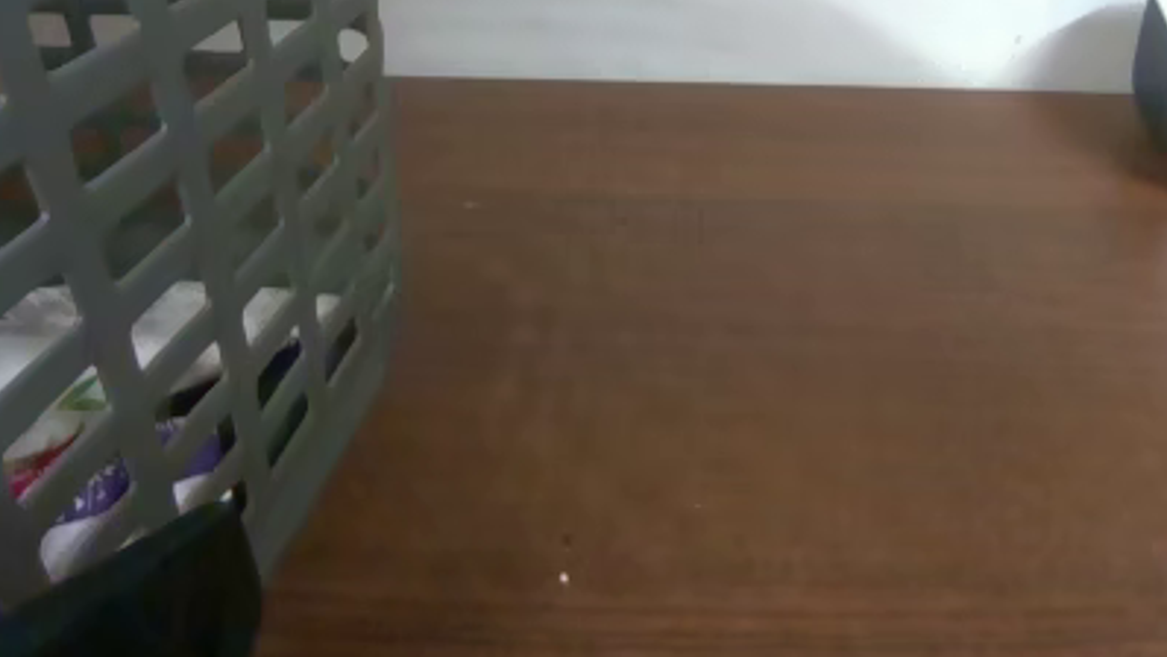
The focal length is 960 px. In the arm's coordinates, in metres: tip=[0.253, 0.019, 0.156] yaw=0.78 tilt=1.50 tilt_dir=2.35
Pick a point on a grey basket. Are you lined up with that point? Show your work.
Grey basket: at (21, 142)
Going straight down, the gripper lands: below the picture
Gap right in the picture ≈ -0.117 m
Gap up in the picture ≈ 0.076 m
Picture right, in the arm's axes = (cos(yaw), sin(yaw)) = (cos(0.78), sin(0.78)) = (0.711, 0.703)
Picture up, in the arm's axes = (-sin(yaw), cos(yaw)) = (-0.703, 0.711)
Move = gap right * picture right + gap up * picture up = -0.117 * (0.711, 0.703) + 0.076 * (-0.703, 0.711) = (-0.137, -0.028) m
Target = tip + move = (0.253, 0.019) + (-0.137, -0.028) = (0.116, -0.009) m
Length of the move = sqrt((-0.137)^2 + (-0.028)^2) = 0.140 m
Lined up (within 0.02 m)? 0.140 >= 0.02, so no
